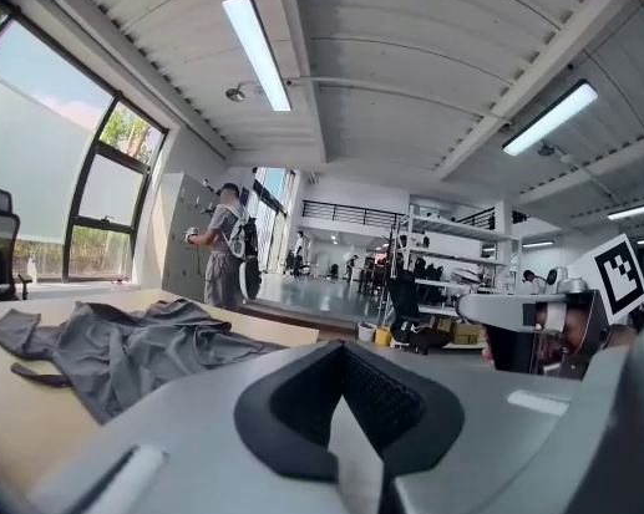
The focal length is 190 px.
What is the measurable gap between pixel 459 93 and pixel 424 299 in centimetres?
309.9

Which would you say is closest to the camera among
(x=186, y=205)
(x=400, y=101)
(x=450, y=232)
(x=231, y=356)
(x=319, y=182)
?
(x=231, y=356)

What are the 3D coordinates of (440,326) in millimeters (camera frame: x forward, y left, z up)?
(1973, -1429, -870)

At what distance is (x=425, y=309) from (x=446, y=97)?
239.4 cm

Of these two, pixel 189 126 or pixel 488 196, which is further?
pixel 488 196

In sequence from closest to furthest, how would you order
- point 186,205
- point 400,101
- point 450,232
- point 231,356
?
point 231,356 → point 400,101 → point 186,205 → point 450,232

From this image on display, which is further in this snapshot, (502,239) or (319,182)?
(319,182)

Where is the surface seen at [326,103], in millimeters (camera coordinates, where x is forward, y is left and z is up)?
(1802, -29, 1773)

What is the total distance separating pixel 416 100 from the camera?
4.804ft

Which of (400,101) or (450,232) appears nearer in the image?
(400,101)

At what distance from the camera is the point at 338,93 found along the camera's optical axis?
5.327ft

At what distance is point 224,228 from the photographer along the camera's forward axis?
170.7 cm

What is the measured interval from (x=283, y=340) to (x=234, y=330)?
19.9 centimetres

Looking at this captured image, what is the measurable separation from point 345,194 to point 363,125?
3.483 metres

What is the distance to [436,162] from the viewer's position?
2438 mm

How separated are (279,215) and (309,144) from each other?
318.8 cm

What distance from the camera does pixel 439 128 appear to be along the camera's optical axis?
1764mm

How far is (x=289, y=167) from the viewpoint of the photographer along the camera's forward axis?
10.028 feet

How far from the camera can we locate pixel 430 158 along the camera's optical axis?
7.858 ft

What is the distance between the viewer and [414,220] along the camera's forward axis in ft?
7.682

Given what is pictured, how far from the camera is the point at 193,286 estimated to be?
7.975 feet

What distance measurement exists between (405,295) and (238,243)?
1856 millimetres

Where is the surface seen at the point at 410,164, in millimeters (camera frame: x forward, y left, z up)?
(2731, -1460, 1544)
